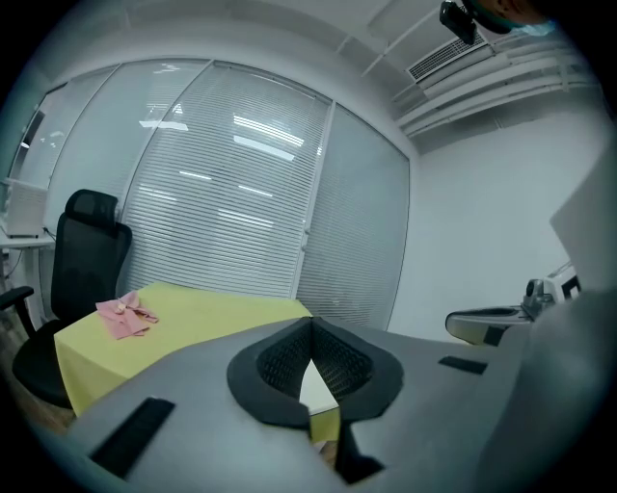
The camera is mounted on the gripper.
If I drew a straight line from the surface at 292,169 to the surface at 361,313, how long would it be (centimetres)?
116.9

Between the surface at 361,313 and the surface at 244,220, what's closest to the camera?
surface at 244,220

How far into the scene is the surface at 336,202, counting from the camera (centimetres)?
96.2

